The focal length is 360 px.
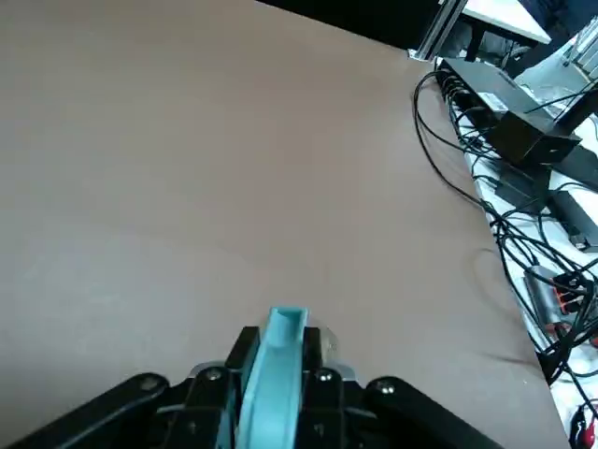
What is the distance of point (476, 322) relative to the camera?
48.3cm

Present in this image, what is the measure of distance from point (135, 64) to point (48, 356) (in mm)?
493

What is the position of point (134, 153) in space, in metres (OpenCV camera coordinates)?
(-0.225, -0.103, 0.488)

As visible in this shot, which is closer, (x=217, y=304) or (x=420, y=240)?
(x=217, y=304)

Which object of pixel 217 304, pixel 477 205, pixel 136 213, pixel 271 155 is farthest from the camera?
pixel 477 205

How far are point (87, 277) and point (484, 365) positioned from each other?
46.8 centimetres

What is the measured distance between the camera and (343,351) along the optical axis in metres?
0.402

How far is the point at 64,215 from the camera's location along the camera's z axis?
1.325 feet

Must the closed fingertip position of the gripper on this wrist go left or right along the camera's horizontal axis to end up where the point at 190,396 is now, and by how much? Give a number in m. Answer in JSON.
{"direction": "left", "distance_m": 0.022}

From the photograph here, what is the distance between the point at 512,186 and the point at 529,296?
10.03 inches

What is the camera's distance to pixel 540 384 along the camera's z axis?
451 mm

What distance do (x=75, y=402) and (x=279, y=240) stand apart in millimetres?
268

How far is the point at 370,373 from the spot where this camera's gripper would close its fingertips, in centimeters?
27.5

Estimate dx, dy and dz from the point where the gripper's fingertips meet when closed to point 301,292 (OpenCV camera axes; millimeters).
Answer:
(9, 24, 277)

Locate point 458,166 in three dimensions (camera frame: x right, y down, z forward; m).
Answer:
(0.309, -0.123, 0.708)

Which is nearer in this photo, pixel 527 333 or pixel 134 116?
pixel 527 333

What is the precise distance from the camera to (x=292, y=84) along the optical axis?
28.18 inches

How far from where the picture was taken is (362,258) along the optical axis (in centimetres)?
49.3

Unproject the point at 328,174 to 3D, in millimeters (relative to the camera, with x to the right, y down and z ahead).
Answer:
(44, -88, 578)

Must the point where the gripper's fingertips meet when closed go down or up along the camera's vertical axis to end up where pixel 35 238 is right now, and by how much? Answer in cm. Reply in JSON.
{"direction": "up", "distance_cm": 4.1}

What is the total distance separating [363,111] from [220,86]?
285 mm

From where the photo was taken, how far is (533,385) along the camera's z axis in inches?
17.60

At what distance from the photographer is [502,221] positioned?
2.081 feet

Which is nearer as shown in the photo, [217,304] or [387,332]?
[217,304]

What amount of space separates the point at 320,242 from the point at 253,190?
0.120 meters

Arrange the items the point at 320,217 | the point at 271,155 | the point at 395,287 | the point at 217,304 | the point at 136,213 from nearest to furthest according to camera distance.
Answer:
the point at 217,304 → the point at 136,213 → the point at 395,287 → the point at 320,217 → the point at 271,155

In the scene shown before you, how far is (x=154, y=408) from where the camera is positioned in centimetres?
9.9
